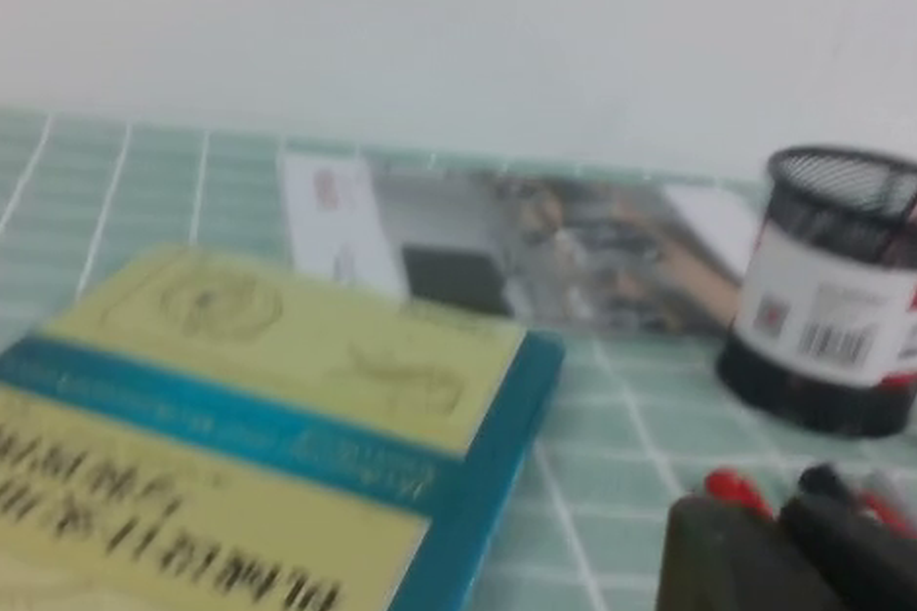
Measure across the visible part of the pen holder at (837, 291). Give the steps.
Actual size ~ 12.2 cm
Edge pixels: (827, 431), (837, 146)
Size in pixels = sqrt((837 - 827)**2 + (431 - 146)**2) = 285 px
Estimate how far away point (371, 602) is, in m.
0.32
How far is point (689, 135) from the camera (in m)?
0.78
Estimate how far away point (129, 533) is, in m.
0.33
